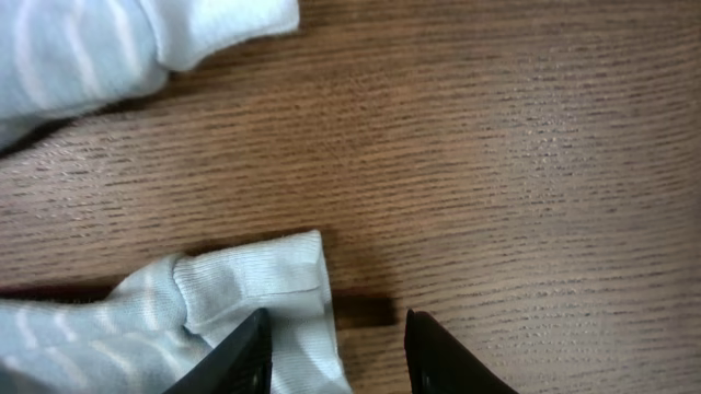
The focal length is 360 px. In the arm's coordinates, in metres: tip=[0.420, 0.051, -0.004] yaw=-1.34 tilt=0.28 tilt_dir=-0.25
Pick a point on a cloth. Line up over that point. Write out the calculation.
Cloth: pixel (123, 344)
Going straight down, the gripper lands at: (343, 312)
Gap right in the image: about -0.056 m
Gap up in the image: about -0.002 m
Image right, in the arm's axes = (cos(yaw), sin(yaw)) = (cos(-1.34), sin(-1.34)) = (0.229, -0.973)
Image up, in the arm's axes = (-sin(yaw), cos(yaw)) = (0.973, 0.229)
Move = gap right * image right + gap up * image up = -0.056 * (0.229, -0.973) + (-0.002) * (0.973, 0.229) = (-0.015, 0.054) m
New position = tip + move = (0.420, 0.051) + (-0.015, 0.054) = (0.405, 0.105) m
Distance to move = sqrt((-0.015)^2 + 0.054^2) = 0.056 m
Lined up to begin with (within 0.02 m)? 0.056 >= 0.02, so no
